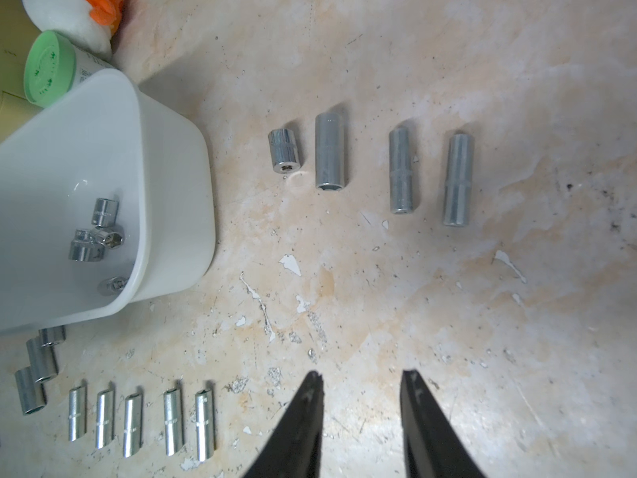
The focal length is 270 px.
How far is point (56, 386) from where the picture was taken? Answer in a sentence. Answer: In camera coordinates, point (56, 386) has a depth of 36.0 cm.
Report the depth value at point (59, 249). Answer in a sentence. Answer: The range from the camera to point (59, 249) is 32.4 cm.
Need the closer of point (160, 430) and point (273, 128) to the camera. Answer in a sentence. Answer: Comparing how far point (160, 430) and point (273, 128) are from the camera, the nearer is point (273, 128).
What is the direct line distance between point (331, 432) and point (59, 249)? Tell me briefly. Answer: Straight-line distance, point (331, 432) to point (59, 249): 33.4 cm.
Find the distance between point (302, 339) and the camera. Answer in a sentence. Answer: Measured from the camera, point (302, 339) is 19.9 cm away.
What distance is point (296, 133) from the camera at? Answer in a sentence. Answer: Relative to the camera, point (296, 133) sits at a depth of 20.9 cm.
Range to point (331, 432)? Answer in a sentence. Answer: Looking through the camera, point (331, 432) is about 18.5 cm away.
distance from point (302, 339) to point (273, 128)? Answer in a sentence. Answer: A straight line from point (302, 339) to point (273, 128) would be 15.5 cm long.
